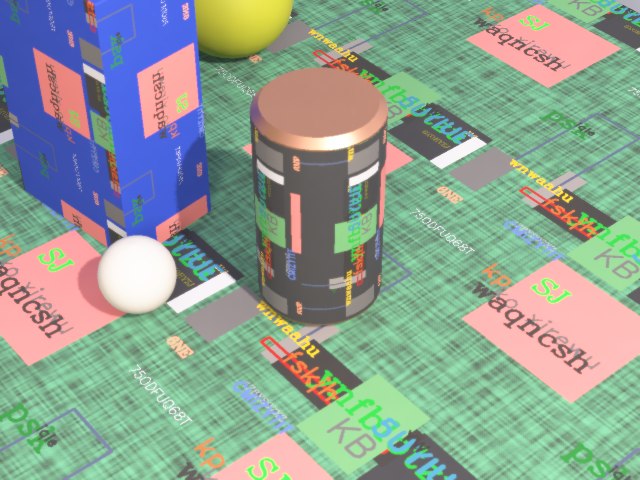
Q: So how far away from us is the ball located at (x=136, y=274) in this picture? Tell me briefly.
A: About 632 millimetres.
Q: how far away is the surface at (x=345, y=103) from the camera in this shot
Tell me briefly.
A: The depth is 593 millimetres.
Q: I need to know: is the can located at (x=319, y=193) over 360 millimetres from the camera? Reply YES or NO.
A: YES
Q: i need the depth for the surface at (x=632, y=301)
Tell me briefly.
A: The depth is 665 millimetres.
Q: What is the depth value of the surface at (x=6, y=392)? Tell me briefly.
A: Somewhere near 619 millimetres.
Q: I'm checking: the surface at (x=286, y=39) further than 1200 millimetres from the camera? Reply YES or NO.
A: NO
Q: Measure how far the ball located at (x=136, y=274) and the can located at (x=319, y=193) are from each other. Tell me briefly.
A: I get 110 millimetres.
